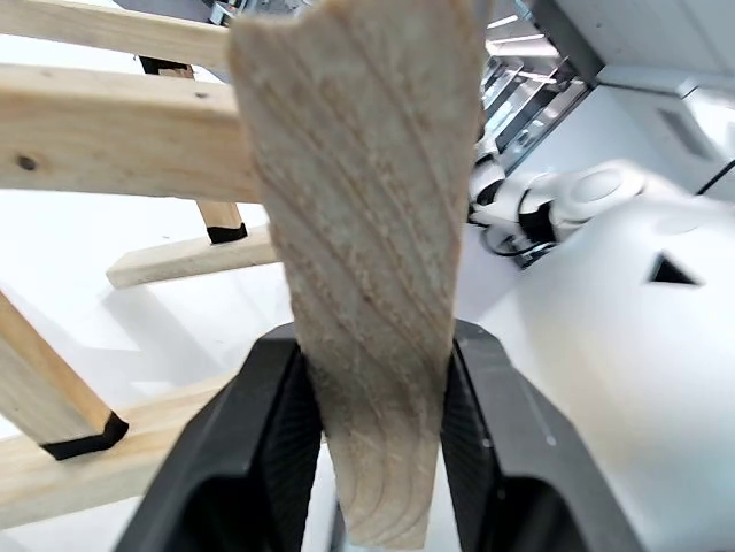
The z-distance from the camera to the surface at (497,377) is 6.3cm.
The z-distance from the camera to the surface at (56,161) is 6.7cm.
The z-distance from the camera to the surface at (370,202) is 5.7cm.
